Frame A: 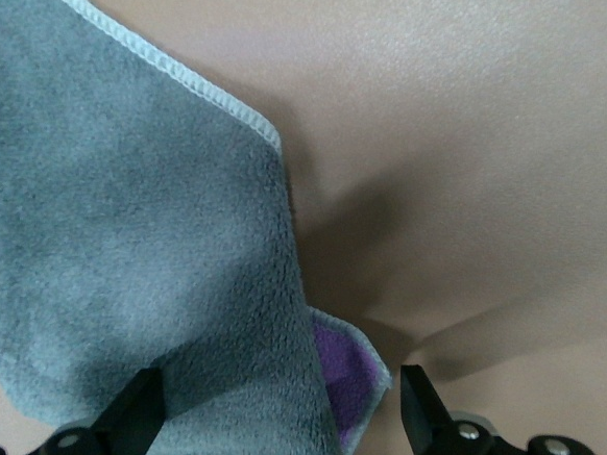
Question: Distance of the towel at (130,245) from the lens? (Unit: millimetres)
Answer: 147 millimetres.

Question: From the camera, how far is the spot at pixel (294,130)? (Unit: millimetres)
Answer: 133 millimetres.

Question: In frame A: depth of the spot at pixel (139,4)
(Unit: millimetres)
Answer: 130 millimetres.

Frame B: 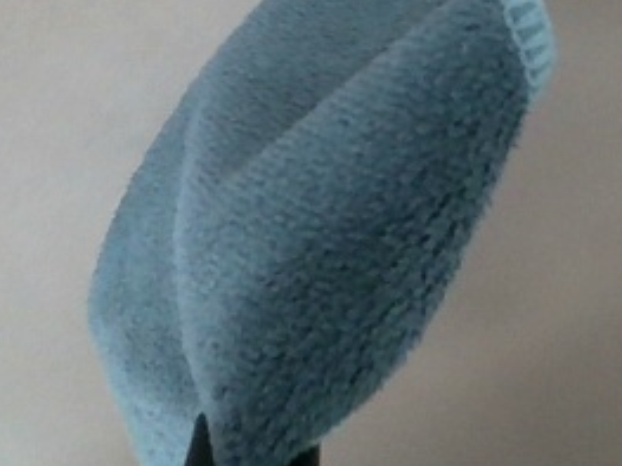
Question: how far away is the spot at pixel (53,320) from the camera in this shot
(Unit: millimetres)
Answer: 492 millimetres.

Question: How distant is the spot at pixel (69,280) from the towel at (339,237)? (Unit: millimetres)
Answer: 357 millimetres.

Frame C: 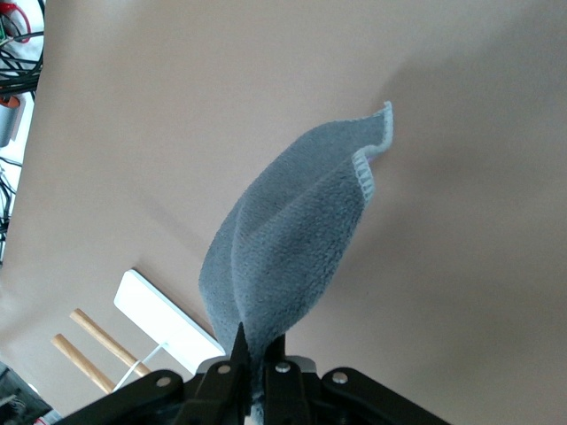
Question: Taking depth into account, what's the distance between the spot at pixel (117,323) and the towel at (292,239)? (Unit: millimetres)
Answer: 611 millimetres.

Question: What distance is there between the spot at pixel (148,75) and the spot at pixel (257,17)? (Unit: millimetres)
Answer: 156 millimetres.

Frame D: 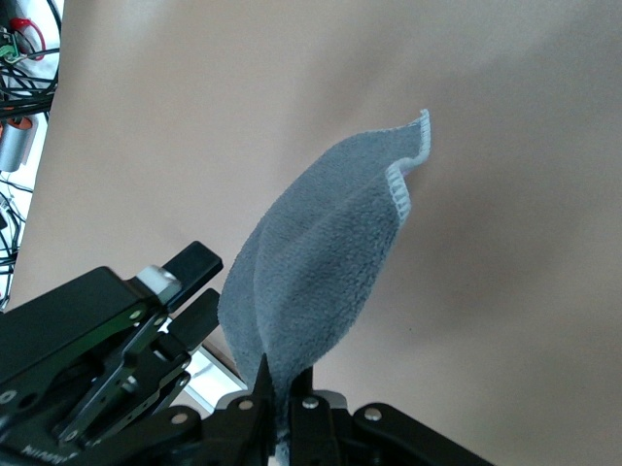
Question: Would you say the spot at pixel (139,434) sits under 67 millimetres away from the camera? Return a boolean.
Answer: False

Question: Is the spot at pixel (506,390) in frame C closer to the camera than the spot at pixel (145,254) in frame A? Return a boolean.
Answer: False

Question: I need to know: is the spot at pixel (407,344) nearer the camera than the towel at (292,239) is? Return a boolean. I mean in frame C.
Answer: False

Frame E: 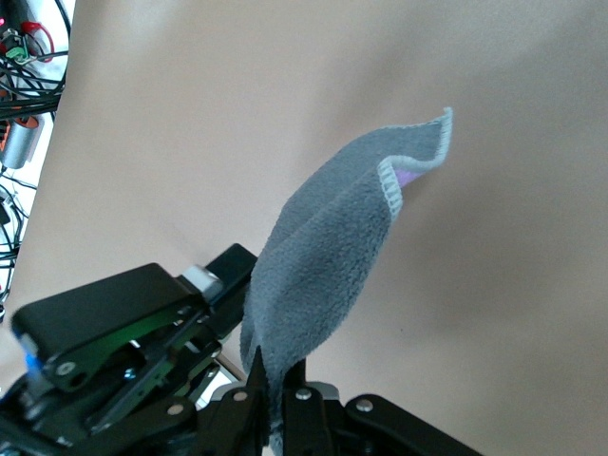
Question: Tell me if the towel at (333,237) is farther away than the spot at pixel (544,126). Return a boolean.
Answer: False

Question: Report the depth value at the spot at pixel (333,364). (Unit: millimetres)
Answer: 446 millimetres.

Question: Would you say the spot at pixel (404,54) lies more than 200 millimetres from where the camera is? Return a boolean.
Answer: True

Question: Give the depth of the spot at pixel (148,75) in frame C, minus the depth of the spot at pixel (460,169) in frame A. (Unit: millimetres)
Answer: 276 millimetres.

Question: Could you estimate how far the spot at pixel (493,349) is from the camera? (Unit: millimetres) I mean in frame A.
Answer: 144 millimetres.

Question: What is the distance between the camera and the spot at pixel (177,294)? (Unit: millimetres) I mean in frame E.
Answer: 205 millimetres.

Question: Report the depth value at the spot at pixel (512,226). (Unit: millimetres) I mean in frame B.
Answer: 381 millimetres.

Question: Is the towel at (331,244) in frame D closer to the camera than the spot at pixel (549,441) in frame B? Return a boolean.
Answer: True

